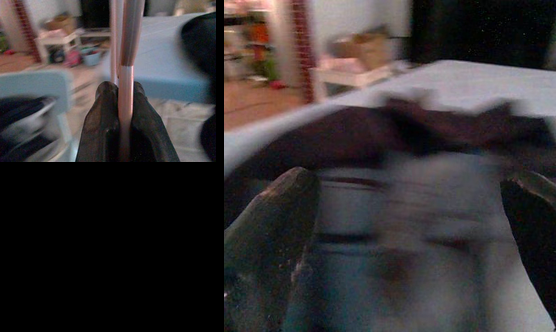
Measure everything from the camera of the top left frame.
Input: Depth estimate for the pink shaft at (x=130, y=40), please.
Output: 5.8 cm
Input: Answer this for the image: point (x=200, y=83) closer to the camera than point (x=123, y=114)?
Output: no
Input: Give the depth of point (x=131, y=40) relative to the camera.
Output: 5.8 cm
Input: Give me the range from the camera to point (x=202, y=90).
Output: 18.8 cm
Input: How much distance separates the camera from point (x=105, y=92)?
Output: 7.4 cm
Input: How far away does point (x=172, y=85) sit from the point where this was shot?
Output: 19.7 cm
Input: Camera distance of point (x=127, y=132)?
Output: 6.2 cm
Input: Can you estimate how far the pink shaft at (x=130, y=40) is from point (x=127, y=132)?
Output: 4.1 cm
